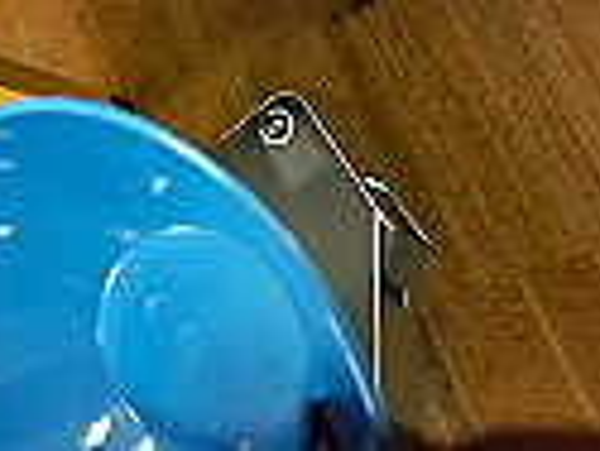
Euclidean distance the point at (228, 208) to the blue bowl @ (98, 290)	8.6 cm
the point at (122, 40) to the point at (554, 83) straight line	99.9 cm
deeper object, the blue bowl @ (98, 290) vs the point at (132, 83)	the point at (132, 83)
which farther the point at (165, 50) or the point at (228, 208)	the point at (165, 50)
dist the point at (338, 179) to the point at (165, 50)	71.2 cm
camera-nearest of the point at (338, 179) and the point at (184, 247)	the point at (184, 247)
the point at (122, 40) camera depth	112.0 cm
